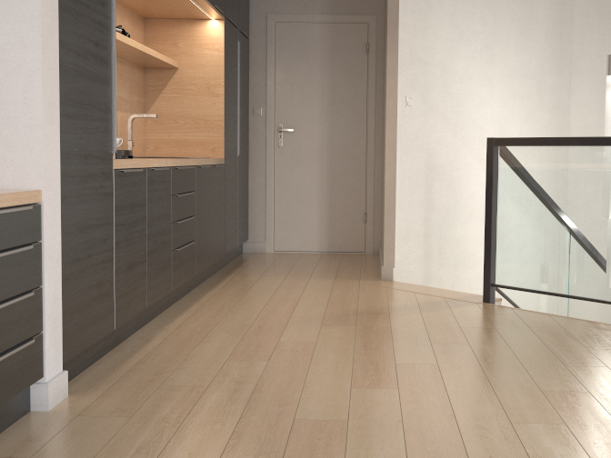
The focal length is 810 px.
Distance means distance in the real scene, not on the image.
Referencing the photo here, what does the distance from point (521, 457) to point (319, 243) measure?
5.03 metres

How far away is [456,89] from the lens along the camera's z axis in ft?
19.6

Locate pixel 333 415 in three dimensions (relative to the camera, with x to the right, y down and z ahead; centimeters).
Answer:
(9, 63, 274)

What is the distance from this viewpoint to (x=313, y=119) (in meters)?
7.22

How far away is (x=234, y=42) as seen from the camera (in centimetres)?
642

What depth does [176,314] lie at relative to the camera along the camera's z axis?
4.48m

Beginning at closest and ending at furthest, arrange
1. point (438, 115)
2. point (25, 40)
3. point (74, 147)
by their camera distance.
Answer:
point (25, 40), point (74, 147), point (438, 115)

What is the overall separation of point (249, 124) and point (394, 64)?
80.2 inches

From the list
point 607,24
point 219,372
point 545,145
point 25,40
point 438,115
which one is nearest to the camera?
point 25,40

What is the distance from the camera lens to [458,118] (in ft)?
19.8

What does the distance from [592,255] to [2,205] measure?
3078 mm

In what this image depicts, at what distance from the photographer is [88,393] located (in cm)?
301

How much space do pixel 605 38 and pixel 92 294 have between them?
544 cm

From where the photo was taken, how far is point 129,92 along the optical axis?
5707 mm

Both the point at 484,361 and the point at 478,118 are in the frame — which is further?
the point at 478,118

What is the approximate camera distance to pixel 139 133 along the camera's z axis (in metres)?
5.97

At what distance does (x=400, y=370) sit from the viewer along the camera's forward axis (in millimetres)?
3308

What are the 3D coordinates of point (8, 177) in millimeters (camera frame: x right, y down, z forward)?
(-985, -172, 2764)

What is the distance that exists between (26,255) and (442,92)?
153 inches

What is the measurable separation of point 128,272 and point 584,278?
95.0 inches

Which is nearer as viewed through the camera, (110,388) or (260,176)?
(110,388)

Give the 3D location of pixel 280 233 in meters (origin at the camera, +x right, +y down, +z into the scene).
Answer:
(-0.22, 0.04, 7.33)

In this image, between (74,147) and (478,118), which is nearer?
(74,147)
